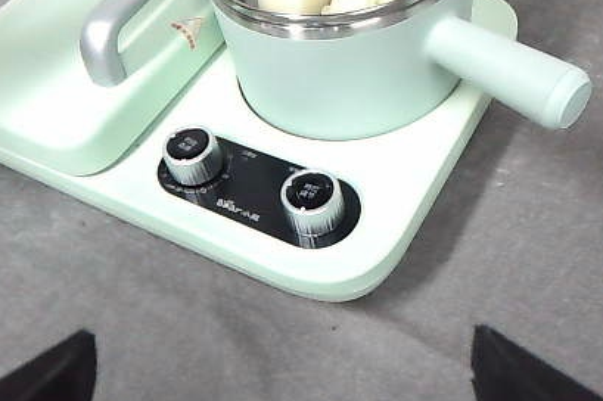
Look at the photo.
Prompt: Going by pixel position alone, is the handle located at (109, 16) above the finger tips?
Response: yes

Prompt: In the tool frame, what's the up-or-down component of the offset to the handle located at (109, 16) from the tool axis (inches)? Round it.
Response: 1 in up

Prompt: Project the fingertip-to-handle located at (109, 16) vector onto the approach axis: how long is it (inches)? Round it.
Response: 12 in

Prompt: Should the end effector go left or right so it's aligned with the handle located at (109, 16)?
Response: left

